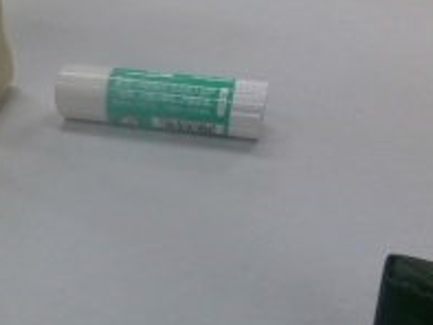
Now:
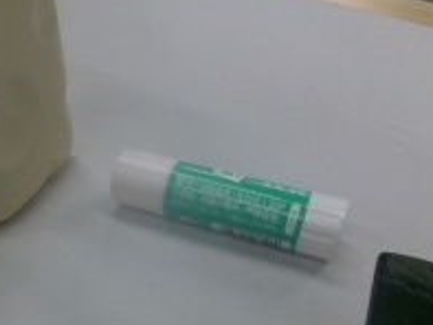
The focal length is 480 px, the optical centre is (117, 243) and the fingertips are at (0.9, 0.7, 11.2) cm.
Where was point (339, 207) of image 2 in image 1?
[261, 88]
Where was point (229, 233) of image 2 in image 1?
[168, 127]
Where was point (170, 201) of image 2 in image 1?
[112, 103]
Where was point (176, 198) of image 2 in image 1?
[118, 99]
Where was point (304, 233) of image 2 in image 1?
[233, 113]
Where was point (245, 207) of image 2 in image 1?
[179, 97]
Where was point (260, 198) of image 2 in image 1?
[192, 89]
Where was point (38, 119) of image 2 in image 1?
out of view
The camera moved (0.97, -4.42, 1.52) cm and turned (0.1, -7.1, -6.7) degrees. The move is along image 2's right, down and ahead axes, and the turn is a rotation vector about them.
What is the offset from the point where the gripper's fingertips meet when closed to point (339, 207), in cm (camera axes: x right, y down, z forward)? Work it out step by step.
Same point in image 1: (261, 88)
Lens distortion: small
Without the rotation = (261, 88) rotated by (-0.1, 7.1, 6.7) degrees = (347, 104)
Disparity in y = 104 − 207 = -103 px
Pixels from centre = 104 − 243 = -139 px
Depth = (focal length × move down − pixels from centre × move ahead) ÷ disparity = (480 × (-4.42) − (-139) × 1.52) ÷ (-103) = (-2121.6 − (-211.28)) ÷ (-103) = -1910.32 ÷ (-103) = 18.5 cm
Right of the camera = (x − centre x) × depth ÷ focal length = (339 − 117) × 18.5 ÷ 480 = 8.6 cm
Down from the camera = (y − centre y) × depth ÷ focal length = (207 − 243) × 18.5 ÷ 480 = -1.4 cm
From the fingertips = (right, down, depth) − fingertips = (8.6, -1.4, 18.5) − (0.9, 0.7, 11.2) = (7.7, -2.1, 7.3) cm
Would closing now pinch that exact spot? no
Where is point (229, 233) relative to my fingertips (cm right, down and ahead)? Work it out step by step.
Same point in image 1: (168, 127)
Lens distortion: small
Without the rotation = (168, 127) rotated by (-0.1, 7.1, 6.7) degrees = (243, 136)
Disparity in y = 136 − 233 = -97 px
Pixels from centre = 136 − 243 = -107 px
Depth = (focal length × move down − pixels from centre × move ahead) ÷ disparity = (480 × (-4.42) − (-107) × 1.52) ÷ (-97) = (-2121.6 − (-162.64)) ÷ (-97) = -1958.96 ÷ (-97) = 20.2 cm
Right of the camera = (x − centre x) × depth ÷ focal length = (229 − 117) × 20.2 ÷ 480 = 4.7 cm
Down from the camera = (y − centre y) × depth ÷ focal length = (233 − 243) × 20.2 ÷ 480 = -0.4 cm
From the fingertips = (right, down, depth) − fingertips = (4.7, -0.4, 20.2) − (0.9, 0.7, 11.2) = (3.8, -1.1, 9.0) cm
Would closing now pinch that exact spot? no
